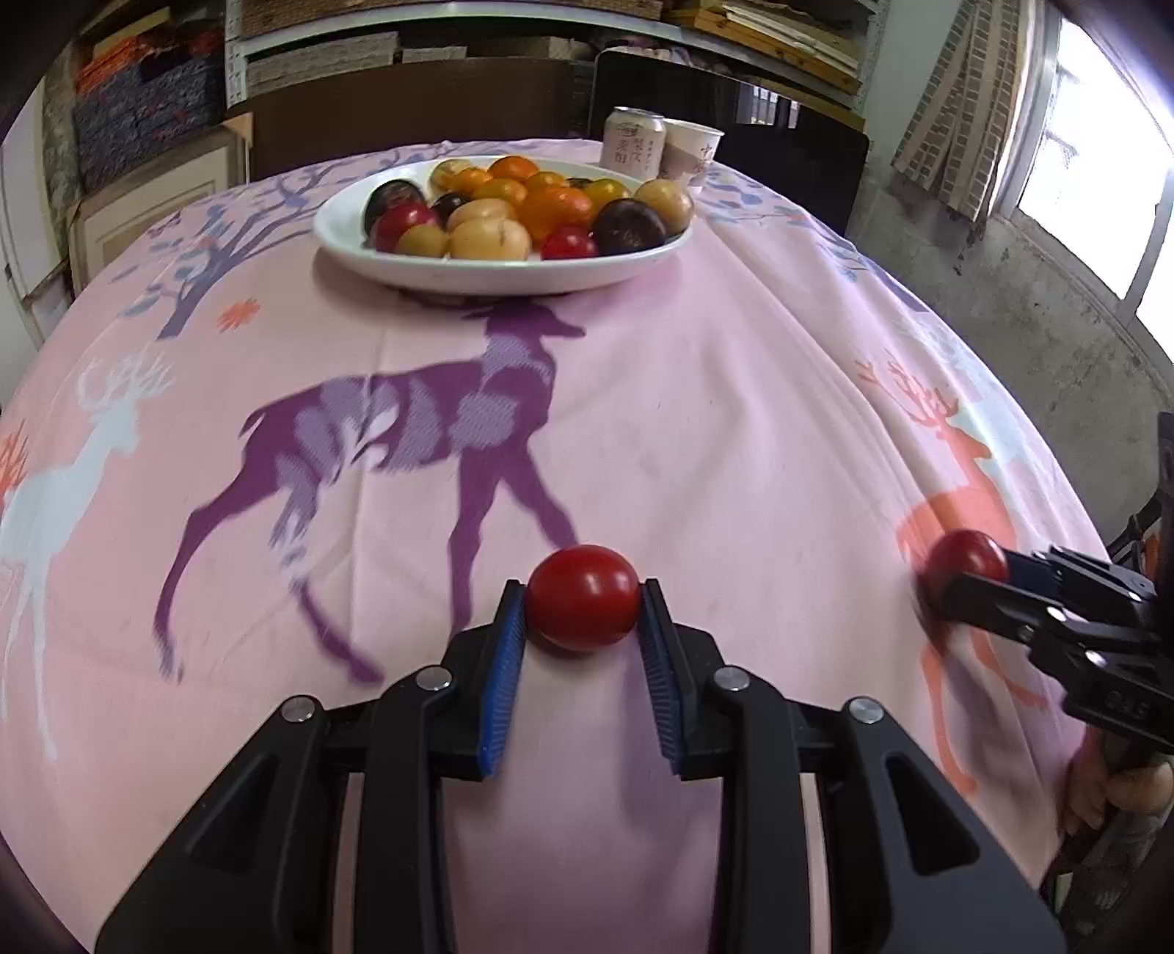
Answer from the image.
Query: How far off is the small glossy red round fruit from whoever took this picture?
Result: about 11 centimeters
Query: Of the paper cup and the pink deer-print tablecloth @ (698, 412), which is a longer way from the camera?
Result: the paper cup
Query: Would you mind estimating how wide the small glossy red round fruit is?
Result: about 3 centimeters
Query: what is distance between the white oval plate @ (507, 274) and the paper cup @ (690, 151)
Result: about 36 centimeters
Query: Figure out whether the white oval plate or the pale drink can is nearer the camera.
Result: the white oval plate
